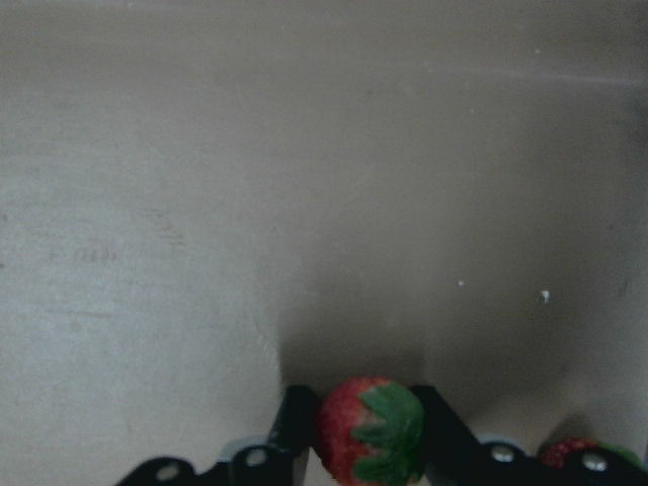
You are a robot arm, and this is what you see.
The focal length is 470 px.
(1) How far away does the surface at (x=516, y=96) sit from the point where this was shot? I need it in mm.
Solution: 136
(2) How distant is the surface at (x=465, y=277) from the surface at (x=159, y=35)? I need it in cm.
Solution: 11.4
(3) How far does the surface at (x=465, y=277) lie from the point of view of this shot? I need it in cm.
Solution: 14.5
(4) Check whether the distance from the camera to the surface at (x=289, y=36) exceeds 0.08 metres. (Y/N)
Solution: Y
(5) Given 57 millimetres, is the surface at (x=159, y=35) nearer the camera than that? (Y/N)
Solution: N
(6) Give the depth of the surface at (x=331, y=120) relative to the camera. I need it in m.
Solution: 0.137
